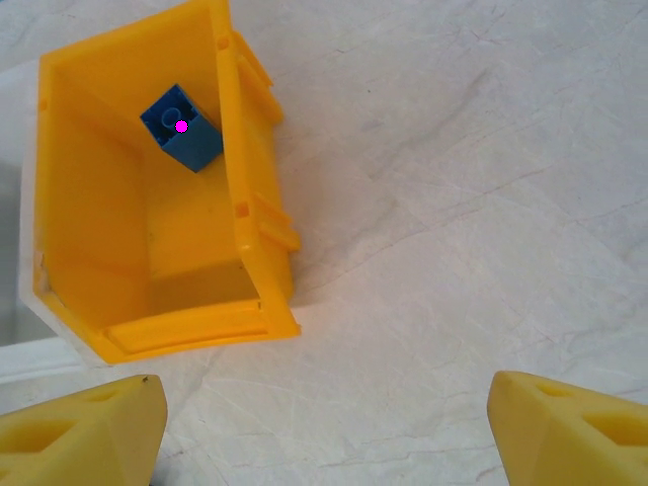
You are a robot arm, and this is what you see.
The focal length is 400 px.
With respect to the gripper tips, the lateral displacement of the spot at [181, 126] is 8.7 centimeters to the left.
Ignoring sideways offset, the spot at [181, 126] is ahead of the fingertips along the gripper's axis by 18.0 centimeters.
